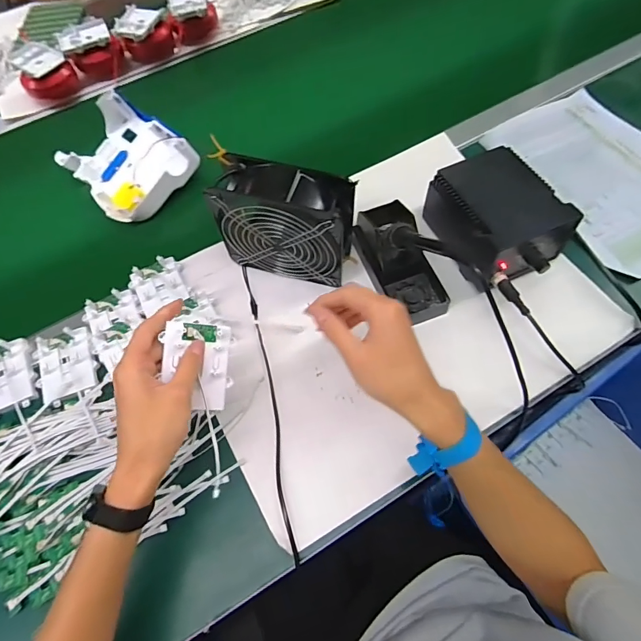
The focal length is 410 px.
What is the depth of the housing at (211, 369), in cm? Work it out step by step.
Endpoints: (194, 322), (194, 410)
Actual span: about 8.2 cm
Span in the image = 410 - 322 = 88 px
Distance = focal length * actual span / span in the image = 410 * 8.2 / 88 = 38.2 cm
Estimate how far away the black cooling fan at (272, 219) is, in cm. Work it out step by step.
Endpoints: (206, 194), (352, 227)
Actual span: about 17.7 cm
Span in the image = sqrt((352 - 206)^2 + (227 - 194)^2) = 150 px
Distance = focal length * actual span / span in the image = 410 * 17.7 / 150 = 48.4 cm
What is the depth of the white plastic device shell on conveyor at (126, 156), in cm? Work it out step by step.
Endpoints: (97, 100), (192, 175)
Actual span: about 18.0 cm
Span in the image = sqrt((192 - 97)^2 + (175 - 100)^2) = 121 px
Distance = focal length * actual span / span in the image = 410 * 18.0 / 121 = 61.0 cm
